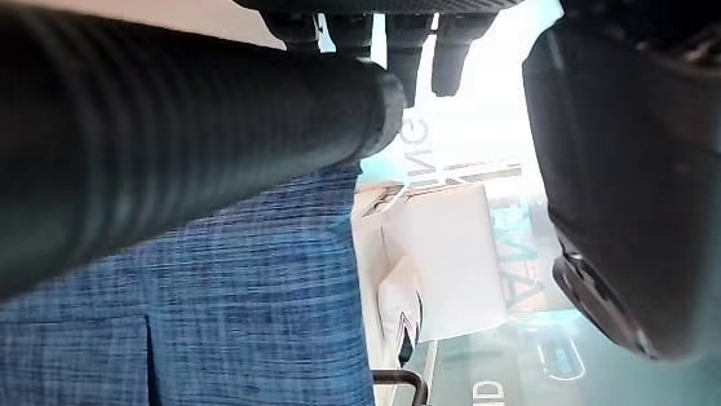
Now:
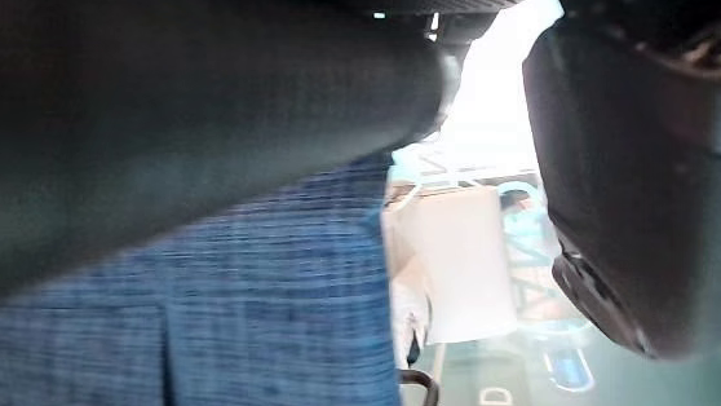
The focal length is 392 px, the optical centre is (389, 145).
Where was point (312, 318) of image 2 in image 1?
[286, 319]
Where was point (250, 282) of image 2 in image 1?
[229, 288]
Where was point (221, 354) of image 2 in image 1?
[204, 358]
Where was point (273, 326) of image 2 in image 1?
[251, 329]
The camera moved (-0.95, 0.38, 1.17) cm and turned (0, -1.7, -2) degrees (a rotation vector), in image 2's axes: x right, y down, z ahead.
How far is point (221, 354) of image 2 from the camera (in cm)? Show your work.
Match in image 1: (204, 358)
Lens distortion: small
With the camera's turn undone = (204, 358) rotated by (0, 1.7, 2) degrees = (211, 349)
Parallax in x = 211 - 221 = -10 px
Pixels from centre = 211 - 389 = -178 px
Depth = (focal length * move right - pixels from centre * move ahead) / parallax = (392 * (-0.95) - (-178) * 1.17) / (-10) = (-372.4 - (-208.26)) / (-10) = -164.14 / (-10) = 16.4 cm
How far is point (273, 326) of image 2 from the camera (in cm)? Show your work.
Match in image 1: (251, 329)
Lens distortion: small
With the camera's turn undone = (251, 329) rotated by (0, 1.7, 2) degrees = (258, 322)
Parallax in x = 258 - 273 = -15 px
Pixels from centre = 258 - 389 = -131 px
Depth = (focal length * move right - pixels from centre * move ahead) / parallax = (392 * (-0.95) - (-131) * 1.17) / (-15) = (-372.4 - (-153.27)) / (-15) = -219.13 / (-15) = 14.6 cm
